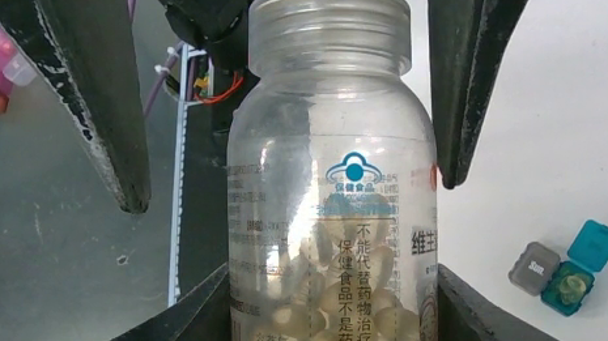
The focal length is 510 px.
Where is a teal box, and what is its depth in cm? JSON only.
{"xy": [560, 272], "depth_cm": 41.4}
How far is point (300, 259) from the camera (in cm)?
10.7
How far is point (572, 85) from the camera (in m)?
0.482
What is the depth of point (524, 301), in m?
0.430
